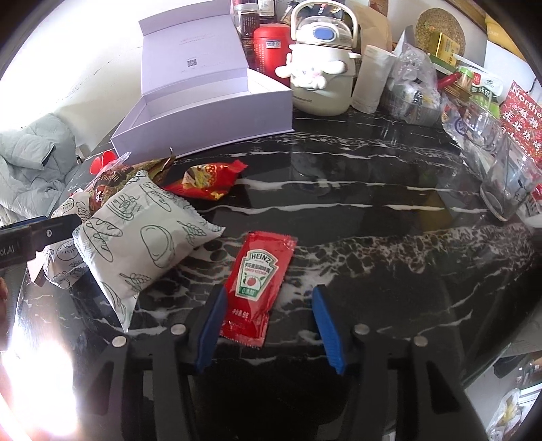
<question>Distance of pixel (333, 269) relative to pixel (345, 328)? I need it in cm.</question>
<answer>Roughly 7 cm</answer>
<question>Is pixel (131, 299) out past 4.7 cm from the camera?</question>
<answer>Yes</answer>
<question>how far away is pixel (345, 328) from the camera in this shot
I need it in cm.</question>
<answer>Roughly 7 cm</answer>
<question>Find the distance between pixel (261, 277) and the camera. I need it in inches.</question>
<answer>Roughly 5 in</answer>
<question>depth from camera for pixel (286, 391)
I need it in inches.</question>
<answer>Roughly 4 in</answer>
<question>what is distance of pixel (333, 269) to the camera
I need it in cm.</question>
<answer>Roughly 14 cm</answer>
